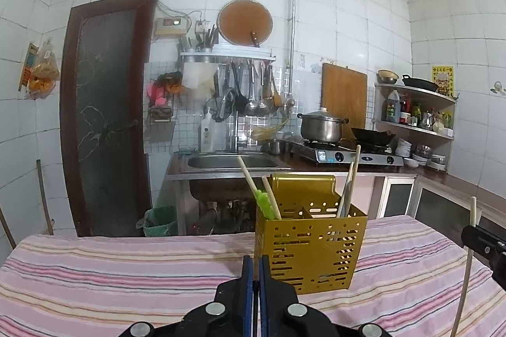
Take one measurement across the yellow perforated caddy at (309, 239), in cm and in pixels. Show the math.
Physical size ≈ 18.7 cm
Opposite edges: (306, 294), (314, 174)
Apparent size = √((314 - 306)² + (294 - 174)²) = 120 px
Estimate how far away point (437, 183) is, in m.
1.19
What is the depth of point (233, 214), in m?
1.50
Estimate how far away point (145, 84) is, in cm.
124.8
